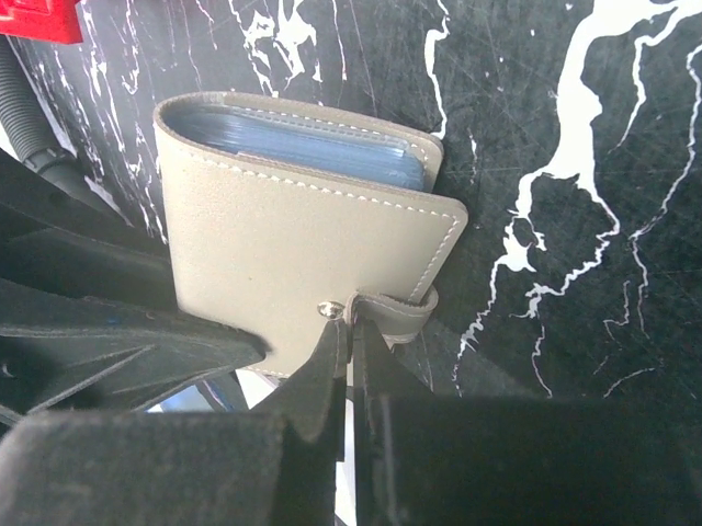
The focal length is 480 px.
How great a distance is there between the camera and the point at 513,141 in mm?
106

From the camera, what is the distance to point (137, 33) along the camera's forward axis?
0.25 meters

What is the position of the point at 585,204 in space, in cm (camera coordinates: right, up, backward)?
(4.9, 1.2, -9.9)

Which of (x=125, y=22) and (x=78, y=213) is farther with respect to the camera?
(x=125, y=22)

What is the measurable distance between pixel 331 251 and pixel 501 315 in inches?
1.98

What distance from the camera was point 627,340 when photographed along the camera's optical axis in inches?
4.09

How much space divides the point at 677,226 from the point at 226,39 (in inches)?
6.52

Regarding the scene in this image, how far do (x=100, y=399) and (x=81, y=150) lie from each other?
16.29 inches

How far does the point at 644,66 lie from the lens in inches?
3.16

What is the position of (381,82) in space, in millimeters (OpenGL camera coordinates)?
(8, 49, -130)

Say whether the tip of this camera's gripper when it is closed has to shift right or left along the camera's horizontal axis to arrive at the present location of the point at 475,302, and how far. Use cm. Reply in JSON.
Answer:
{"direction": "right", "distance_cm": 3.5}

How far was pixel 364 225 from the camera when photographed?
0.12 meters

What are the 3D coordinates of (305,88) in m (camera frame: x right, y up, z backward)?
(-0.015, 0.058, -0.158)

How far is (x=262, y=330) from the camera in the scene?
16.4 centimetres

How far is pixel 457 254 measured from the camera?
0.13m

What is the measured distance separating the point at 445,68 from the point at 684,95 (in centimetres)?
5.1

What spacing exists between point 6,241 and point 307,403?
140mm

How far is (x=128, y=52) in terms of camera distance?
0.27 metres

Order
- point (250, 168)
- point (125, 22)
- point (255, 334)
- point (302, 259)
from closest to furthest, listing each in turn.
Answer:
1. point (250, 168)
2. point (302, 259)
3. point (255, 334)
4. point (125, 22)

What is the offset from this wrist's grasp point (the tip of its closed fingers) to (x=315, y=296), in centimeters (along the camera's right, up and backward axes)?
(-1.2, 1.0, 0.3)

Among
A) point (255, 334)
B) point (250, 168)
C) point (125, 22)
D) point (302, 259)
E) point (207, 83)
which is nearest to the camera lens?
point (250, 168)

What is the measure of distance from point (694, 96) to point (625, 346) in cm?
5.4

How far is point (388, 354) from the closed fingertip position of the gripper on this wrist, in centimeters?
4.3

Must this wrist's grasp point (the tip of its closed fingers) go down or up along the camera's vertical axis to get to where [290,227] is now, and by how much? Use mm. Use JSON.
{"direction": "up", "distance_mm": 30}

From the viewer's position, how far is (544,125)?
0.10m

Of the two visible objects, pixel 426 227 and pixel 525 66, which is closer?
pixel 525 66

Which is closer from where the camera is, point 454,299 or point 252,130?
point 252,130
